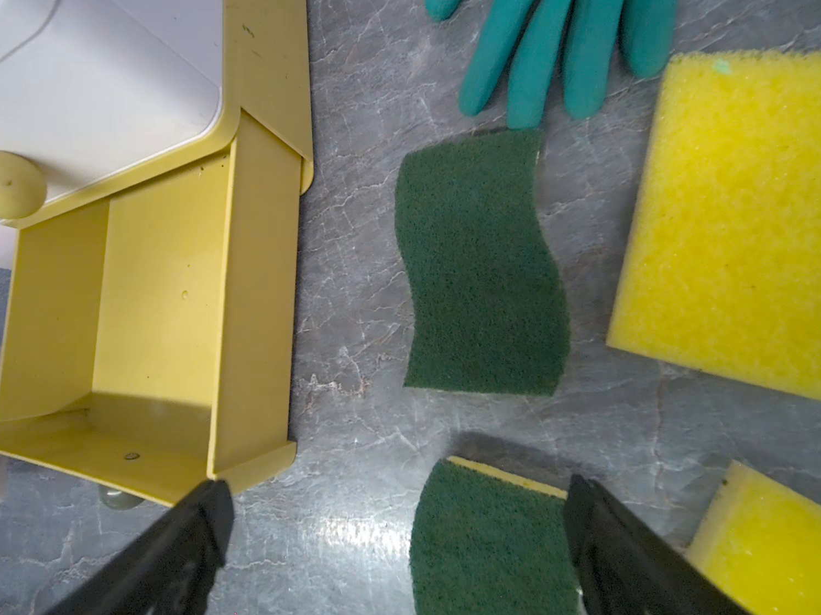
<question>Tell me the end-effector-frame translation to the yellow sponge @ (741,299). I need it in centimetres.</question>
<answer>Right 12.5 centimetres, up 2.7 centimetres, forward 5.7 centimetres</answer>
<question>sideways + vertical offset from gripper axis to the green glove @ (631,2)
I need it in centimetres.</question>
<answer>Right 10.3 centimetres, up 12.3 centimetres</answer>
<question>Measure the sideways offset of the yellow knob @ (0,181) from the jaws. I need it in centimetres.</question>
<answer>Left 17.1 centimetres</answer>
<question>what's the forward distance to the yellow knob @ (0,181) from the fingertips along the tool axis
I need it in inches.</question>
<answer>3.9 inches</answer>
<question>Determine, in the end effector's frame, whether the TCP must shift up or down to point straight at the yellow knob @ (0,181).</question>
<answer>Up</answer>
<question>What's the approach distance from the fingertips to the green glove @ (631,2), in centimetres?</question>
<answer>13.7 centimetres</answer>
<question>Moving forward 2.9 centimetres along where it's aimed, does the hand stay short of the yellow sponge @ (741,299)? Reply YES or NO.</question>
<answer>YES</answer>
